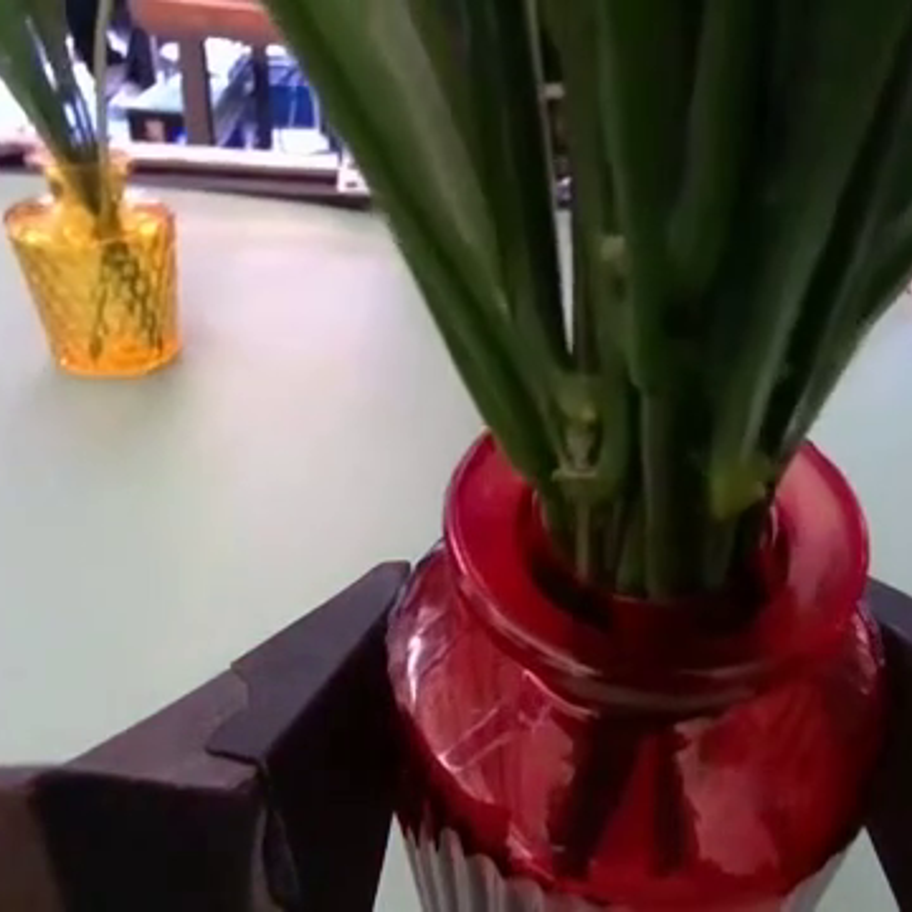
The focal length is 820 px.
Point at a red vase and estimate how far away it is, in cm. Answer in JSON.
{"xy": [642, 746], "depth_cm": 7.2}
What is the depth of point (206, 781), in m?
0.055
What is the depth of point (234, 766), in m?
0.059
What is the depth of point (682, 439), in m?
0.064
